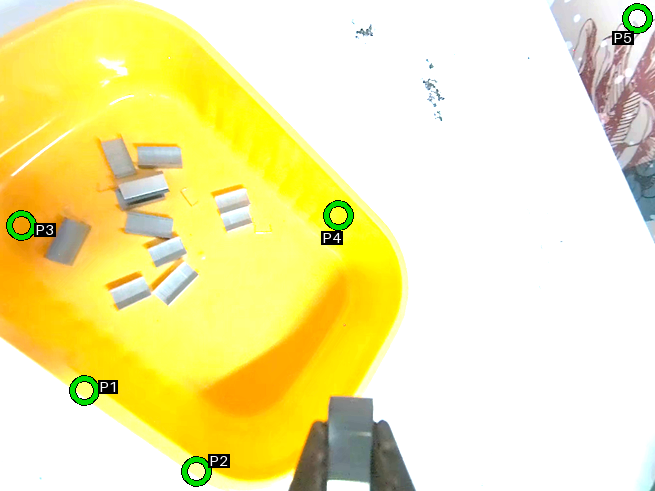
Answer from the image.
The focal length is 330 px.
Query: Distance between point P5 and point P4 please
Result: about 523mm
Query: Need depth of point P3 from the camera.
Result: about 204mm
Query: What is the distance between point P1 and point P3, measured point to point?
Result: about 113mm
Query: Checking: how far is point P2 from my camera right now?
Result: about 159mm
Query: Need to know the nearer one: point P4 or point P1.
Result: point P1
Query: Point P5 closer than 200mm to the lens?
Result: no
